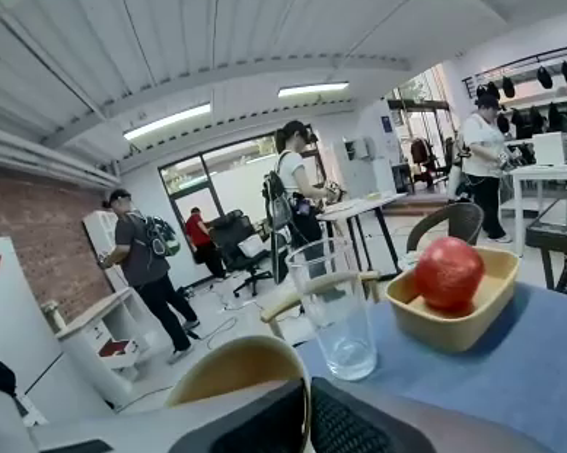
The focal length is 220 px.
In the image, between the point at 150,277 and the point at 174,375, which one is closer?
the point at 174,375

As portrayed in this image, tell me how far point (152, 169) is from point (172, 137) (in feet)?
2.435

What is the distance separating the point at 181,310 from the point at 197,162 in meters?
3.257

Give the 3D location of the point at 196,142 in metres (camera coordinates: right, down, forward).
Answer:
(-1.750, -1.726, 4.340)

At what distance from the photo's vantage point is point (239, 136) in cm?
472.1

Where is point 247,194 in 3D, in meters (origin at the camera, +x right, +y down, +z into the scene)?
(-0.791, -0.704, 4.860)

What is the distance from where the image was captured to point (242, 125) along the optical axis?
4.571m

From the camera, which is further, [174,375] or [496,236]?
[496,236]

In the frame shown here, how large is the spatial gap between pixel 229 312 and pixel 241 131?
149.85 inches

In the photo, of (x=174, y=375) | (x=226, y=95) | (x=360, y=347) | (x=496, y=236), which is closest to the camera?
(x=360, y=347)

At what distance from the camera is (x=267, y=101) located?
13.572 feet

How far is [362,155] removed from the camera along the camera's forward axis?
4.819 m

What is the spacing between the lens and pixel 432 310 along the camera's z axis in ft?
0.685

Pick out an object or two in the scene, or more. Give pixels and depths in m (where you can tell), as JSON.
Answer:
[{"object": "tan bowl", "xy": [229, 370]}, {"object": "square tan dish", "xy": [478, 310], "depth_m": 0.145}, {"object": "clear glass", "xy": [338, 310]}, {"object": "red apple", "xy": [451, 274], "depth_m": 0.179}]

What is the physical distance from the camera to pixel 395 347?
19.7 centimetres

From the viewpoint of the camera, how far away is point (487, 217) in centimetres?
190.2

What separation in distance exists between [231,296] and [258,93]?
3.399 meters

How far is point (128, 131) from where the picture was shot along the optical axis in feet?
8.338
